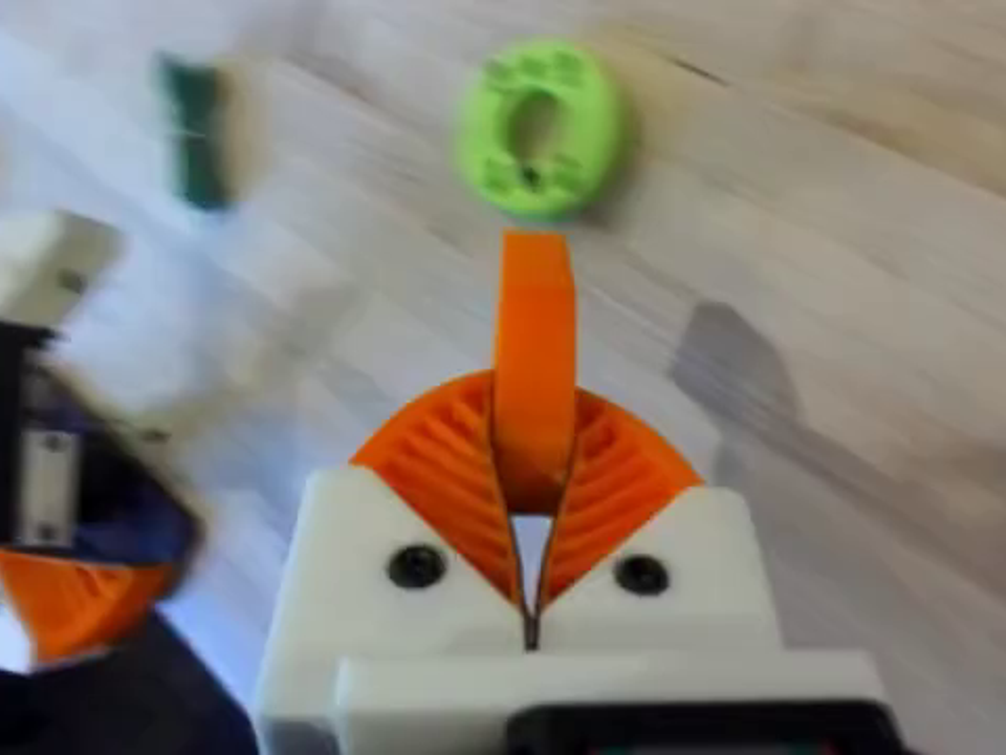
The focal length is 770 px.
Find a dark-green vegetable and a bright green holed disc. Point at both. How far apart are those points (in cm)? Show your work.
Dark-green vegetable: pixel (195, 128), depth ≈ 49.8 cm
Bright green holed disc: pixel (545, 126), depth ≈ 40.0 cm
Offset across the image ≈ 22.6 cm
Depth offset = 49.8 - 40.0 = 9.8 cm
Distance = √(offset across the image² + depth offset²) = √(22.6² + 9.8²) = 24.6 cm
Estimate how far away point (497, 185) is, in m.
0.393
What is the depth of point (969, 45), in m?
0.321
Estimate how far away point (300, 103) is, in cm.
47.9
